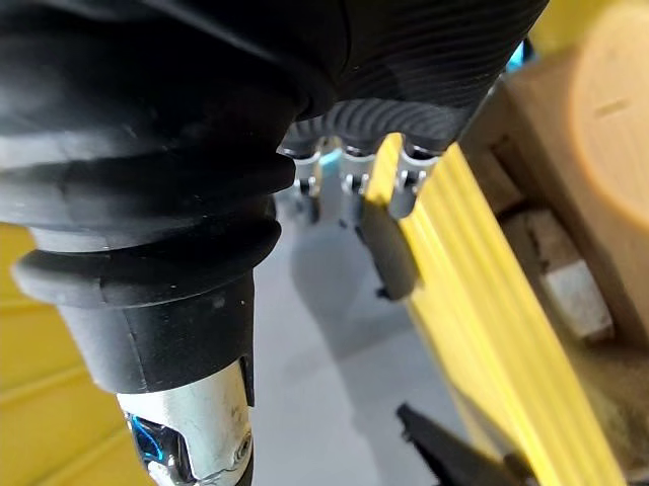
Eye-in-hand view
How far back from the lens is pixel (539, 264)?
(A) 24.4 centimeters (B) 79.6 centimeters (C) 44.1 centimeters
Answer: (C) 44.1 centimeters
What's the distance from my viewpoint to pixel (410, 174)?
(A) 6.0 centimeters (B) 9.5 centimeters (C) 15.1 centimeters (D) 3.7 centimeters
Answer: (C) 15.1 centimeters
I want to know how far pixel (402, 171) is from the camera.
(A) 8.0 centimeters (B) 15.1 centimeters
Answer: (B) 15.1 centimeters
